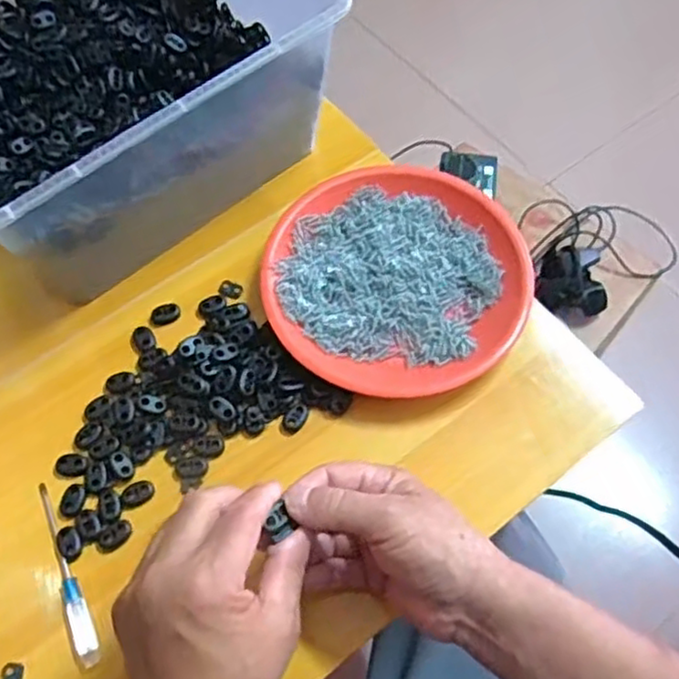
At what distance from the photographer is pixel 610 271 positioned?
838 millimetres

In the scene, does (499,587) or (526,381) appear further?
(526,381)

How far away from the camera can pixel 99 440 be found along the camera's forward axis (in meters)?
0.473

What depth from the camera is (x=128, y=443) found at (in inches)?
18.57

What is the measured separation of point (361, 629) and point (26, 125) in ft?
1.546

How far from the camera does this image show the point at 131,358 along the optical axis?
0.505m

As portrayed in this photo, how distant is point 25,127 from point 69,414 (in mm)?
253

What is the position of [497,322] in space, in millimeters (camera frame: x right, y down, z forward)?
(115, -12, 498)

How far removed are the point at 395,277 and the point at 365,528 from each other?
21.4 centimetres

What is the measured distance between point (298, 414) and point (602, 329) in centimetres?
50.4

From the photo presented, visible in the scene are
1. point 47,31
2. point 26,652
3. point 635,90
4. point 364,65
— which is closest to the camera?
point 26,652

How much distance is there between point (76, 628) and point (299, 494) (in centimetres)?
16.9

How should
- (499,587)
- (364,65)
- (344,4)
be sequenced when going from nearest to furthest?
1. (499,587)
2. (344,4)
3. (364,65)

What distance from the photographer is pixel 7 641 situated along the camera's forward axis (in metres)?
0.418

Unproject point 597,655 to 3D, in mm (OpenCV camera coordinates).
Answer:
(128, 157, 341)

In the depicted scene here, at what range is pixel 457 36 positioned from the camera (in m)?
1.471

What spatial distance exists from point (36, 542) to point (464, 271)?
1.156 feet

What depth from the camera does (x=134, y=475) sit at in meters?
0.465

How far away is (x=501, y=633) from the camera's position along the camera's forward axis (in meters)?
0.352

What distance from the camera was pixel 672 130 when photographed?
1659mm

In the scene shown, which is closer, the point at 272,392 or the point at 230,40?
the point at 272,392

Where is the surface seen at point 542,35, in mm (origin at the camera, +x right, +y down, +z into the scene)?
(405, -607, 1365)

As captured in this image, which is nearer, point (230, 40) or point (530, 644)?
point (530, 644)
